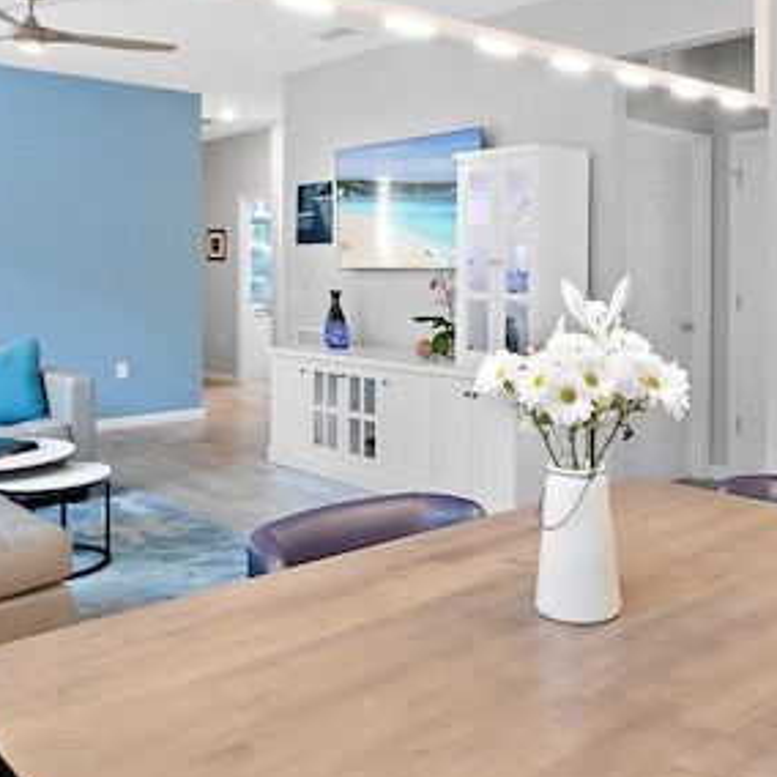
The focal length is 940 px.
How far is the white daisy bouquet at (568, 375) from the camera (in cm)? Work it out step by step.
Endpoints: (471, 393), (630, 295)
True size ≈ 28.6 cm
Size in pixels = √((630 - 471)² + (393 - 295)²) = 187 px
Distance from the camera = focal length × true size / size in pixels = 940 × 28.6 / 187 = 143.8 cm
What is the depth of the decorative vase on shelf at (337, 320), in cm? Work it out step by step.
Endpoints: (337, 289), (337, 351)
True size ≈ 38.5 cm
Size in pixels = 351 - 289 = 62 px
Distance from the camera = focal length × true size / size in pixels = 940 × 38.5 / 62 = 583.7 cm
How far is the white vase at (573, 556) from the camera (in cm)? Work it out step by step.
Endpoints: (586, 471), (577, 625)
True size ≈ 23.3 cm
Size in pixels = √((586 - 577)² + (625 - 471)²) = 154 px
Distance from the camera = focal length × true size / size in pixels = 940 × 23.3 / 154 = 142.2 cm
